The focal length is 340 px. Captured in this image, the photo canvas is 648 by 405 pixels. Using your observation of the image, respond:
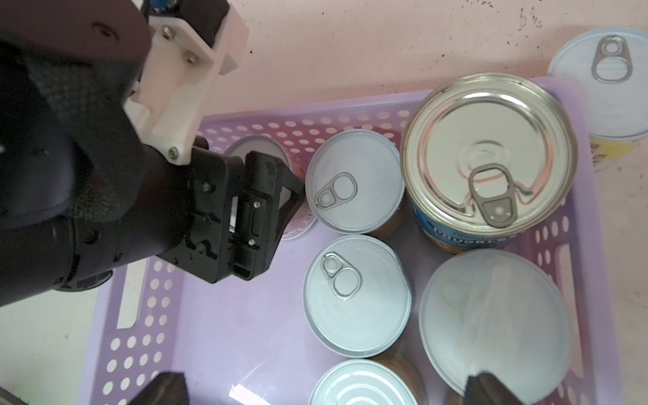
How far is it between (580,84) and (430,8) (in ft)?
0.559

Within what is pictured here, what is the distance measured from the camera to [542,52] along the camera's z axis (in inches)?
11.65

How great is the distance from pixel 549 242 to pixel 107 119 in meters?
0.243

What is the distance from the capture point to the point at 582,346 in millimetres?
181

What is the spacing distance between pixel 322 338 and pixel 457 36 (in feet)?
0.925

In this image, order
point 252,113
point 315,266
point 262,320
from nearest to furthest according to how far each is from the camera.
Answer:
1. point 315,266
2. point 252,113
3. point 262,320

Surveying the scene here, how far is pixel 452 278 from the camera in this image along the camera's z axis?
19.8 centimetres

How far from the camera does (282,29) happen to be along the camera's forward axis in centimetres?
39.0

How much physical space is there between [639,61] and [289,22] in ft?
1.042

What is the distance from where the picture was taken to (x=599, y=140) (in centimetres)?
21.4

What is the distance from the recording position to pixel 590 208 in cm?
18.7

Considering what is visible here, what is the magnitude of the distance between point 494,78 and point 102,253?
0.217 m

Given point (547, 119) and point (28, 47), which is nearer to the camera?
point (28, 47)

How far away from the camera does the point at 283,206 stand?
244mm

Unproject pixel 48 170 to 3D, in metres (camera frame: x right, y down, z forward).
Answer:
(-0.080, -0.009, 0.101)

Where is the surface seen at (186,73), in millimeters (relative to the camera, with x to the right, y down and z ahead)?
(-75, -66, 188)

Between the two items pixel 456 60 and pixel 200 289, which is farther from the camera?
pixel 200 289

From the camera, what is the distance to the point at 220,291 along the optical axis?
13.23 inches

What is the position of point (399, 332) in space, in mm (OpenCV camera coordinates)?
(49, 79, 223)

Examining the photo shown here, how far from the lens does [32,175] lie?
3.89 inches

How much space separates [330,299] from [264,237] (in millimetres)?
71

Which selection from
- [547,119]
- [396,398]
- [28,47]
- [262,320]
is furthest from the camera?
[262,320]

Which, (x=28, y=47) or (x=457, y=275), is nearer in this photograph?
(x=28, y=47)
